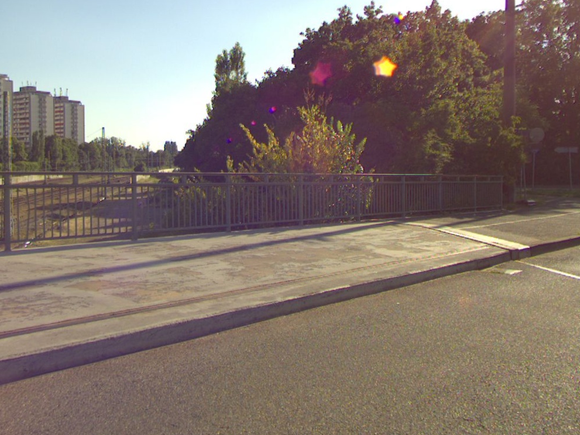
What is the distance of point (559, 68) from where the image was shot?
5170 cm

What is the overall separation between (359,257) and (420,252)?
4.37 ft

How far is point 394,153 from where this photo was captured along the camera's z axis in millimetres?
21943

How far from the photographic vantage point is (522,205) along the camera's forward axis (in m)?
23.9

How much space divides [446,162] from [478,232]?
7944 mm

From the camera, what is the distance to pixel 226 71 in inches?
1921

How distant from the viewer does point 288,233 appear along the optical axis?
465 inches

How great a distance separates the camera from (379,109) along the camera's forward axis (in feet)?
70.6

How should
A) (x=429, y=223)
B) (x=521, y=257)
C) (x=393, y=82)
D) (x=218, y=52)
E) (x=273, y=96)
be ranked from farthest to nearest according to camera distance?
(x=218, y=52), (x=273, y=96), (x=393, y=82), (x=429, y=223), (x=521, y=257)

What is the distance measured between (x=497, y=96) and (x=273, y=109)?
11.0 metres

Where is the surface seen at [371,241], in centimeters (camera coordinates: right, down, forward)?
(143, 40, 1115)

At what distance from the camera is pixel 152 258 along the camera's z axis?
823 cm

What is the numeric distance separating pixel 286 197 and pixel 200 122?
17123mm

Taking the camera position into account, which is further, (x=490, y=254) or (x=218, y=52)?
(x=218, y=52)

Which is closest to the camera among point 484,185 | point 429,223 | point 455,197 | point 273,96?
point 429,223

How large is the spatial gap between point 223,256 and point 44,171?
3161mm

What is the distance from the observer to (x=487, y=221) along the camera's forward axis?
1639cm

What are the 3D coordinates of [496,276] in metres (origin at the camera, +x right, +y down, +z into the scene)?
(2.86, 0.78, 9.11)

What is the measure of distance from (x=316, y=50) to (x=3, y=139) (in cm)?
3416

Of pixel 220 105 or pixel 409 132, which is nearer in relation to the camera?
pixel 409 132

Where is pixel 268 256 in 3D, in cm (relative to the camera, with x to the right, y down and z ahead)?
(-35, 55, 882)

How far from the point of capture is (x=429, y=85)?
78.0 ft

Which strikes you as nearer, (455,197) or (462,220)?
(462,220)
